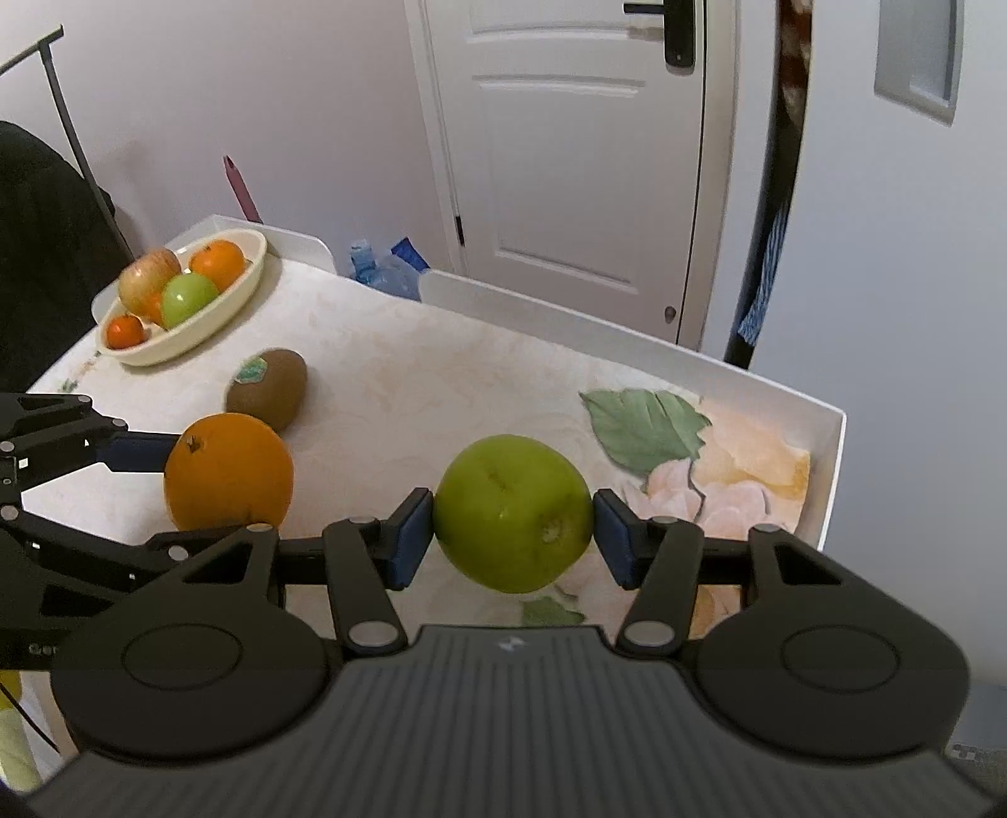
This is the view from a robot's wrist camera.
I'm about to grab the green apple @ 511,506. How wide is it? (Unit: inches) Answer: About 1.8 in.
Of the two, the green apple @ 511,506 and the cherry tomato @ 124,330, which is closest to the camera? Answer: The green apple is closer to the camera.
